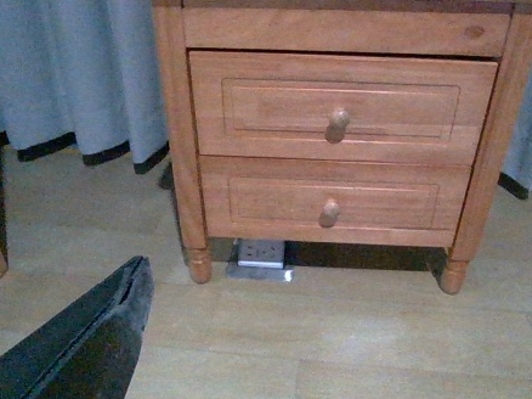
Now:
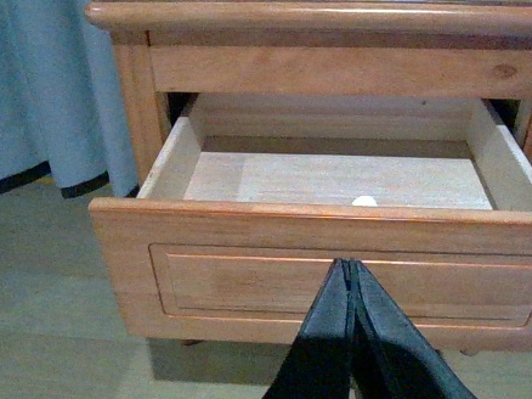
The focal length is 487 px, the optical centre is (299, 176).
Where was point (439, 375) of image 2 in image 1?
on the gripper
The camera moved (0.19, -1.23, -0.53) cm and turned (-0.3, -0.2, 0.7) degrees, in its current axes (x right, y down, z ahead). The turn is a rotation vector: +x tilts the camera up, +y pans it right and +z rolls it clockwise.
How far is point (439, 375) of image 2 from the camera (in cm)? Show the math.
In image 1: it moves with the camera, so can't triangulate
Depth by eye ≈ 6.8 cm
